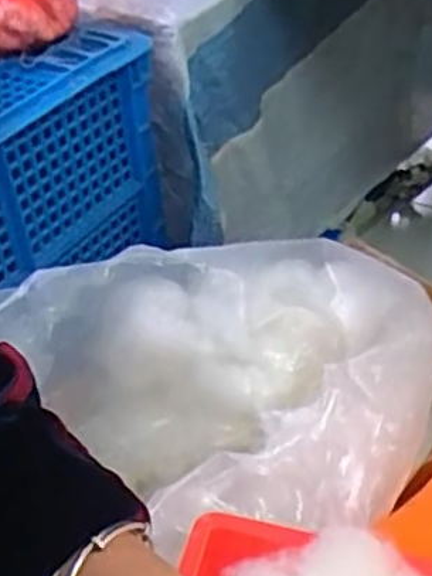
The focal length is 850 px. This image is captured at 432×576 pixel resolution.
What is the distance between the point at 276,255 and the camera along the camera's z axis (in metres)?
0.81

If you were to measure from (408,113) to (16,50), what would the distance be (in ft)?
2.63

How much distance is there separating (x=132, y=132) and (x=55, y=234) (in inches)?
5.58

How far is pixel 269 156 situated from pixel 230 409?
0.43 m

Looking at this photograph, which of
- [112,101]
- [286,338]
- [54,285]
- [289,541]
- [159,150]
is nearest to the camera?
[289,541]

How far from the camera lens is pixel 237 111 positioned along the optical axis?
992 millimetres

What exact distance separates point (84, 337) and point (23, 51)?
31.7 centimetres

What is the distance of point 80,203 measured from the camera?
0.86 metres

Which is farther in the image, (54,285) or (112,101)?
(112,101)

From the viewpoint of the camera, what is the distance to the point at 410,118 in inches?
57.14

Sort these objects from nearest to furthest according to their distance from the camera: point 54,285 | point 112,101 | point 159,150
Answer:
1. point 54,285
2. point 112,101
3. point 159,150

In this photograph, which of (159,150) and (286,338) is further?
(159,150)

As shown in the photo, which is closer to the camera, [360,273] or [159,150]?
[360,273]

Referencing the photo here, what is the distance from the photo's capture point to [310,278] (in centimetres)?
83.3

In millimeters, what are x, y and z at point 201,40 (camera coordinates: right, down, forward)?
(-16, -262, 928)

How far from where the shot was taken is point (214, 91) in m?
0.96

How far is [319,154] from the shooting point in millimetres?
1207

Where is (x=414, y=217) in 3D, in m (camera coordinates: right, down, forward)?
(0.347, -0.122, 1.528)

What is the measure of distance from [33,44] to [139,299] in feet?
0.93

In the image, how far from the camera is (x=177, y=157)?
3.145 feet

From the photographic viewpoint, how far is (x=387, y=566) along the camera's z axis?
44.3 cm

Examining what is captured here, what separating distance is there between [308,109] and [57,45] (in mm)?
417

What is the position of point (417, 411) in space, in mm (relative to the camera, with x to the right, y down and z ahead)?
(152, 93, 643)
